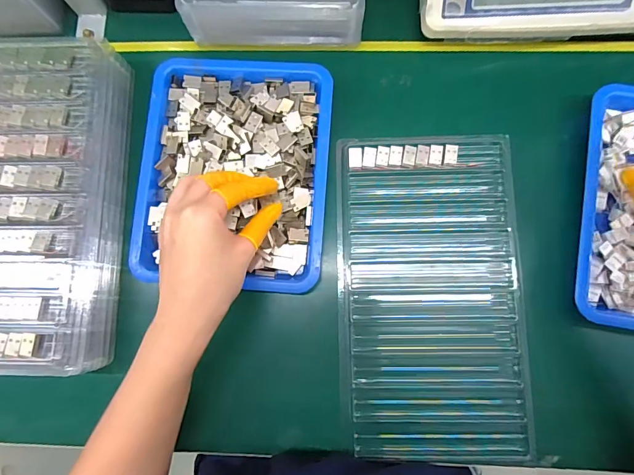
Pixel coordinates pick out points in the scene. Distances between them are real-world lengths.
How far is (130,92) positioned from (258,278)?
0.23m

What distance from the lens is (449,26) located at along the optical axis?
358mm

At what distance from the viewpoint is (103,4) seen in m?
0.40

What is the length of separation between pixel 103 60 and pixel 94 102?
45mm

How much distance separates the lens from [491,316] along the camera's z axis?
0.35m

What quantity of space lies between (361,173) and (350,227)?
5.3 cm

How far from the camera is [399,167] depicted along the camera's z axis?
367 mm

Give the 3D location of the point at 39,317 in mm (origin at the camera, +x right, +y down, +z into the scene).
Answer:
(-226, 65, 312)

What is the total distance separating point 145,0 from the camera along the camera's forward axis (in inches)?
15.64

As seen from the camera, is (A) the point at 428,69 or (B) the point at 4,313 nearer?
(B) the point at 4,313

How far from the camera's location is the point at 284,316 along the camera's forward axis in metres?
0.36

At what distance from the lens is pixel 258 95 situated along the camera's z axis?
36.9 centimetres

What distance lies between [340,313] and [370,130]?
0.18 m

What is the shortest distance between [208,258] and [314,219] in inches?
4.42

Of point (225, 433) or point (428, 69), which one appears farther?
point (428, 69)

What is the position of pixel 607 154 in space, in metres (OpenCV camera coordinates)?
(0.266, -0.077, 0.352)

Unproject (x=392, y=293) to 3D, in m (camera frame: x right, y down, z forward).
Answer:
(0.071, 0.053, 0.359)

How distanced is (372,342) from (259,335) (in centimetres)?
10.6

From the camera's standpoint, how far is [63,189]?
33.4 centimetres

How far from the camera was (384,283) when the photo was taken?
36.0 cm
